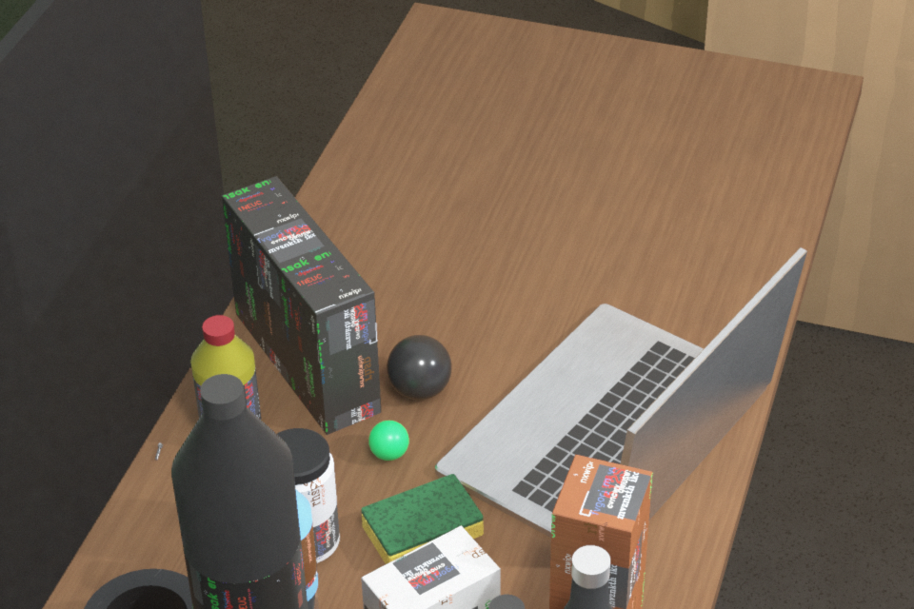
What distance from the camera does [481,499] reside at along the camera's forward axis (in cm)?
188.0

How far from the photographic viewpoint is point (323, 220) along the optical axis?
2209mm

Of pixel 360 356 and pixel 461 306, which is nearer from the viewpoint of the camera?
pixel 360 356

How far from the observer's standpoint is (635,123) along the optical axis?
7.673 ft

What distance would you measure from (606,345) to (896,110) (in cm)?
127.4

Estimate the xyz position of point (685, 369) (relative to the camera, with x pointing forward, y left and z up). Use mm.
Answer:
(1734, -205, -58)

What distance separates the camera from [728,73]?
2413 millimetres

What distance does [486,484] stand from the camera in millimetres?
1882

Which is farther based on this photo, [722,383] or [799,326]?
[799,326]

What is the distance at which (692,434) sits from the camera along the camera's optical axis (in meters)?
1.835

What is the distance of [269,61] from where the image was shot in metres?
4.107

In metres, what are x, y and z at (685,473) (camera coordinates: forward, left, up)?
(1.882, -0.222, -0.164)

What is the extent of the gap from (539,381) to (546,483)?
5.70 inches

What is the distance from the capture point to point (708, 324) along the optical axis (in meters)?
2.067

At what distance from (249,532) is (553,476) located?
0.557 metres

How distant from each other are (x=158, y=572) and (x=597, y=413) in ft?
1.558

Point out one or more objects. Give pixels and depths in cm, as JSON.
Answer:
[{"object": "bottle", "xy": [238, 507], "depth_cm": 136.8}, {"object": "ball", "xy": [419, 367], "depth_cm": 194.3}]

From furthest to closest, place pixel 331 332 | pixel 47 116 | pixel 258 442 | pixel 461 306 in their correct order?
pixel 47 116 → pixel 461 306 → pixel 331 332 → pixel 258 442
